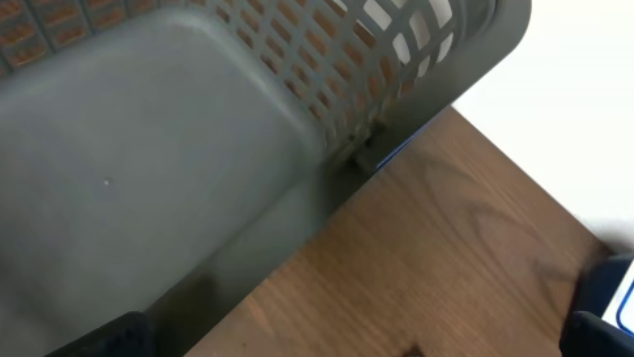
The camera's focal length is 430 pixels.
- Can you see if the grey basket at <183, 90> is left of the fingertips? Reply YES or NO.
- YES
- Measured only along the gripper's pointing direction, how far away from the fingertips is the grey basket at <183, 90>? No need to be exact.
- 32 cm forward.
